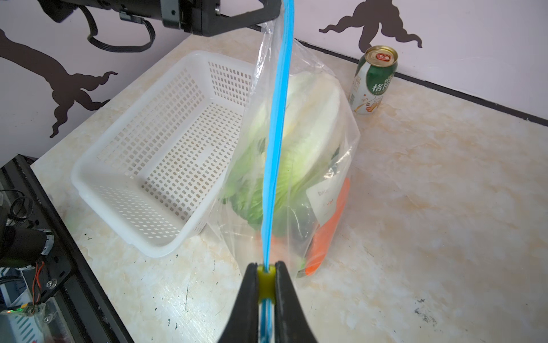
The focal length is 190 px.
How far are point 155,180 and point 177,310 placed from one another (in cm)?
23.7

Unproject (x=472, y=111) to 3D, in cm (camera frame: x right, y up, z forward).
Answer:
(42.4, 9.7, 39.3)

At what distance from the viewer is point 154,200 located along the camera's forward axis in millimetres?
395

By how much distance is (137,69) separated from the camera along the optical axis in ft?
2.145

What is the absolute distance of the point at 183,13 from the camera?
6.58 inches

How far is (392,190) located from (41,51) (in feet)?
2.795

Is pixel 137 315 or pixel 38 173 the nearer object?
pixel 137 315

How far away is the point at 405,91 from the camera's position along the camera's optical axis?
17.29 inches

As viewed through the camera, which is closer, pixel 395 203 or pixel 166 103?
pixel 395 203

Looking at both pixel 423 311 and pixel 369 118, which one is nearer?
pixel 423 311

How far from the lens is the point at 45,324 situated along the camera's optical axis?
0.323 metres

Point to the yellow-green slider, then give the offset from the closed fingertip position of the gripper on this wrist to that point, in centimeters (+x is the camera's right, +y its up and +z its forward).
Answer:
[265, 280], offset (0.1, 0.2, -1.1)

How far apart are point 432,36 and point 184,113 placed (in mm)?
576

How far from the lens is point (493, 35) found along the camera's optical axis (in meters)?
0.361

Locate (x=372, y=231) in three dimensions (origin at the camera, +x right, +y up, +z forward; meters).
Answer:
(0.178, -0.108, 0.321)

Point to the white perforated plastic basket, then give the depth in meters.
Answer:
(165, 166), 0.430 meters

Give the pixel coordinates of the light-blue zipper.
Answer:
(278, 119)

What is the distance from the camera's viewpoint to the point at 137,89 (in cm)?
57.7

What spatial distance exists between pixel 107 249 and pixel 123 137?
0.671 ft

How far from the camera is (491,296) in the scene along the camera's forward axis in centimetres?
26.4
